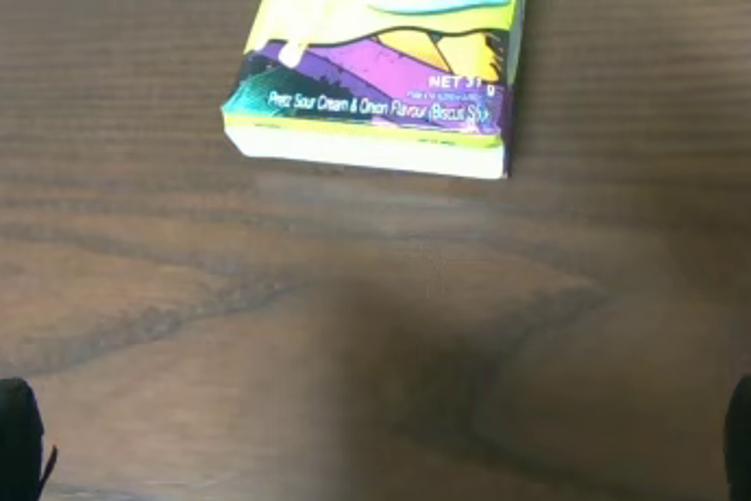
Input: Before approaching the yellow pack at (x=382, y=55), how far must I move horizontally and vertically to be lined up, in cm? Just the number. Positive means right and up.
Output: (0.2, 2.2)
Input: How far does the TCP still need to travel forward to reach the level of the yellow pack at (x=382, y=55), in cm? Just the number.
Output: 11.3
